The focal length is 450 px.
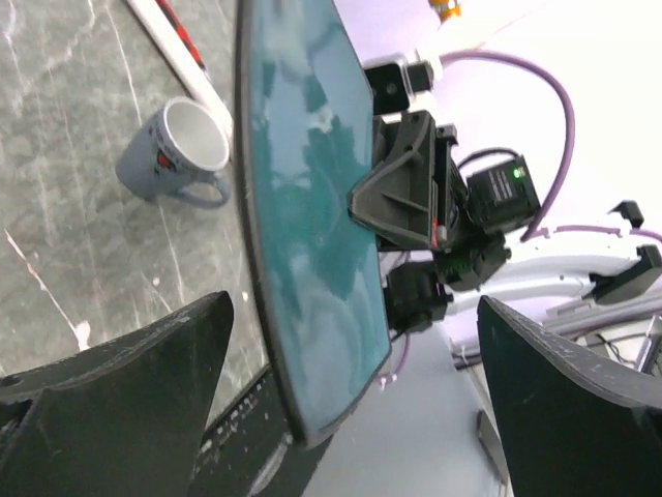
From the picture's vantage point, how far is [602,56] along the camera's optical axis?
2.159 ft

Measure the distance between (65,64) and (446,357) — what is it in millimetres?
755

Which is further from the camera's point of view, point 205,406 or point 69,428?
point 205,406

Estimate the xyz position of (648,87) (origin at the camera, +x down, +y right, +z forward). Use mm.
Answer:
(-251, 494, 649)

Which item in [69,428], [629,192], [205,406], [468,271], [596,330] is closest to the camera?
[69,428]

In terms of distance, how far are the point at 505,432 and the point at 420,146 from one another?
23.9cm

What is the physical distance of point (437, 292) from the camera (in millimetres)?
539

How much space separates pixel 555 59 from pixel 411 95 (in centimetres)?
47.8

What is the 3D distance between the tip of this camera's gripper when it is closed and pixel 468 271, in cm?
29.4

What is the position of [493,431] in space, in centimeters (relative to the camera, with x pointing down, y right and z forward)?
(38.9, 34.8, 91.8)

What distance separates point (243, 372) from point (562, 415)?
417 millimetres

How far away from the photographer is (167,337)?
0.106 meters

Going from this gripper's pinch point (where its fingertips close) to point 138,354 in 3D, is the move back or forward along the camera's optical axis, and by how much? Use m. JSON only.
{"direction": "back", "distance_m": 0.054}

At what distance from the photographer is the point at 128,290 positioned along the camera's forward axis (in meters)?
0.397

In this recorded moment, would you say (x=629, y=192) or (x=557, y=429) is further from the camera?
(x=629, y=192)

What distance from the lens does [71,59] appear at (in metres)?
0.438

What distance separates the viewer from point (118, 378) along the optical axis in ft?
0.286

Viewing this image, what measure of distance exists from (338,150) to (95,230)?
264 mm

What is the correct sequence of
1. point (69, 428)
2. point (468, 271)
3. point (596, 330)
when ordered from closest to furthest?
point (69, 428), point (468, 271), point (596, 330)

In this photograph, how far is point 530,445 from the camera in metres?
0.095

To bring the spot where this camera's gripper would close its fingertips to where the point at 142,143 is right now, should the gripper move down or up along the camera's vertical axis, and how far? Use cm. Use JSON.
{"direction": "up", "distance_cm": 10.8}

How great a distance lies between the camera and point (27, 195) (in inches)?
14.15

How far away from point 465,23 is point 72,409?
44.9cm

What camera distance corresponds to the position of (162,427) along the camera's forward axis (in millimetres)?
105

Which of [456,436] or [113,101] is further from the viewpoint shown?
[456,436]

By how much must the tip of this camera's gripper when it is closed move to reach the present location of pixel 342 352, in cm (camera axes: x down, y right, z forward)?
(2.8, -0.2, 5.0)

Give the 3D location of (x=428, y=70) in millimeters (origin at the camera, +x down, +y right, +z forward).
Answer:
(-142, 79, 353)
